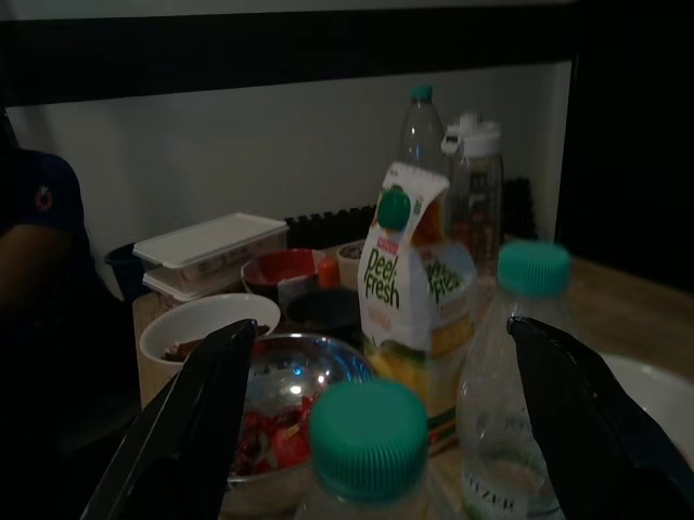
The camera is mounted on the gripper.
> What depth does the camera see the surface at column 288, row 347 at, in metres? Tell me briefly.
The surface at column 288, row 347 has a depth from the camera of 0.404m.
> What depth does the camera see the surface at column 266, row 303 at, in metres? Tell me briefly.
The surface at column 266, row 303 has a depth from the camera of 0.563m.
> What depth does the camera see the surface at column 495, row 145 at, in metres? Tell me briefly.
The surface at column 495, row 145 has a depth from the camera of 0.443m.
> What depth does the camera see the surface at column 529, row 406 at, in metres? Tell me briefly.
The surface at column 529, row 406 has a depth from the camera of 0.099m.
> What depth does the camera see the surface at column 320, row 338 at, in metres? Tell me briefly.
The surface at column 320, row 338 has a depth from the camera of 0.398m.
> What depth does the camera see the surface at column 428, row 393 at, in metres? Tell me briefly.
The surface at column 428, row 393 has a depth from the camera of 0.322m.
